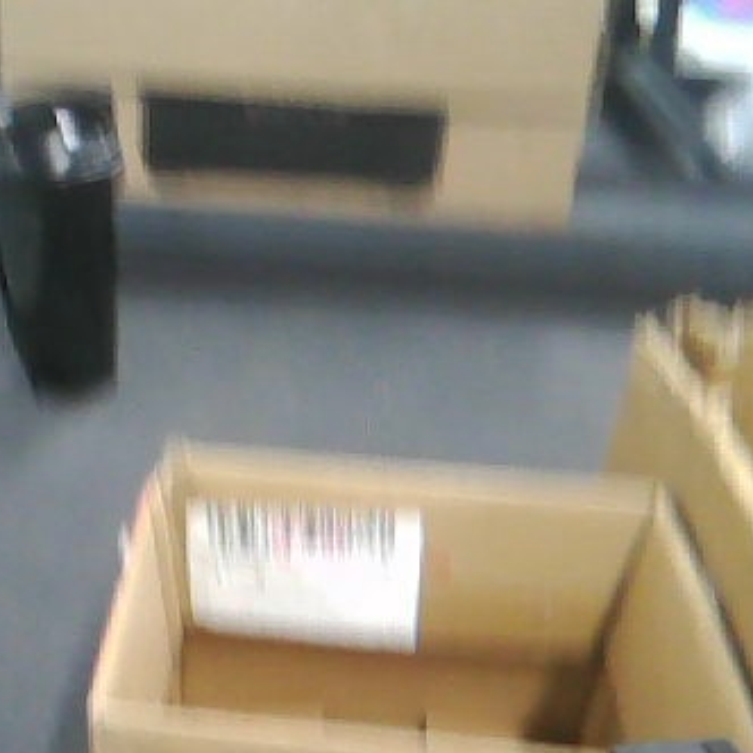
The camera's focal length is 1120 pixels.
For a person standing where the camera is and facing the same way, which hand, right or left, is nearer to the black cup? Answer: Left.
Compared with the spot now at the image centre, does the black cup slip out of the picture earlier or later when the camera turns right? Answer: Earlier.
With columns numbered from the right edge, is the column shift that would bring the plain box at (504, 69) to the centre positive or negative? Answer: Positive.
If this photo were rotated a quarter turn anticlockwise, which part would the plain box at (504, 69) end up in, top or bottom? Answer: Top.
